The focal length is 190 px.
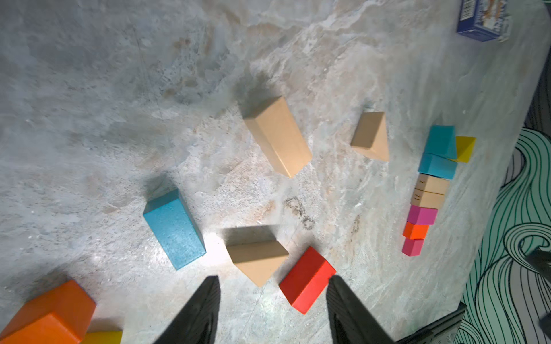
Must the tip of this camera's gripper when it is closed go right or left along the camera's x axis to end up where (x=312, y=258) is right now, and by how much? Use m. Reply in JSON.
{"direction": "right", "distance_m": 0.047}

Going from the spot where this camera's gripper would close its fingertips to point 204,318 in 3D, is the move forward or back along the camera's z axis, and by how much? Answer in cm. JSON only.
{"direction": "back", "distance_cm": 2.1}

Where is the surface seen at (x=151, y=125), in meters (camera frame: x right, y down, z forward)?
(-0.088, -0.034, 0.141)

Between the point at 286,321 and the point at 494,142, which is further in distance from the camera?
the point at 494,142

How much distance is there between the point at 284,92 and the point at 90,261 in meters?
0.199

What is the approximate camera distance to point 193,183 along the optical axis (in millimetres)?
162

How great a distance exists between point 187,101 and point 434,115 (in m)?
0.346

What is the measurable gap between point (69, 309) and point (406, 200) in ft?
1.311

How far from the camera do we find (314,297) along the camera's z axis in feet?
0.715

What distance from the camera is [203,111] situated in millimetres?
154

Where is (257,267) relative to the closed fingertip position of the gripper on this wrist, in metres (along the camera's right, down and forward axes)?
(-0.013, 0.027, 0.080)

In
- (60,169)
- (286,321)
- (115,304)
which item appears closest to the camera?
(60,169)

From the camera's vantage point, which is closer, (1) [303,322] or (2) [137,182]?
(2) [137,182]

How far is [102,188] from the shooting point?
13.6 cm

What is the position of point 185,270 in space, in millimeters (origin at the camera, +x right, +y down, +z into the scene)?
(-78, 80, 175)

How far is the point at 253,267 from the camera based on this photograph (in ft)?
0.569

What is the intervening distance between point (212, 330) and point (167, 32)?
0.557ft

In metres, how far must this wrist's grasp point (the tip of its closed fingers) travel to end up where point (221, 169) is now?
0.103

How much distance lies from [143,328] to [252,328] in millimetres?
114

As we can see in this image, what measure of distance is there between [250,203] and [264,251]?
45mm

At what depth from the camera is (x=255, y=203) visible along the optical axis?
192 mm

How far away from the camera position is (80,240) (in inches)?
5.37

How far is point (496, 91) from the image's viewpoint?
14.39 inches

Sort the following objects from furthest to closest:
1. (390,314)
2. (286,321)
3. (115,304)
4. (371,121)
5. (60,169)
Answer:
(390,314) → (286,321) → (371,121) → (115,304) → (60,169)

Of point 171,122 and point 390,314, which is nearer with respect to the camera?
point 171,122

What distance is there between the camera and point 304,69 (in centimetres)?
18.4

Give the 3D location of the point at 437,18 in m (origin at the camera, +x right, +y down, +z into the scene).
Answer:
(0.215, -0.192, 0.250)
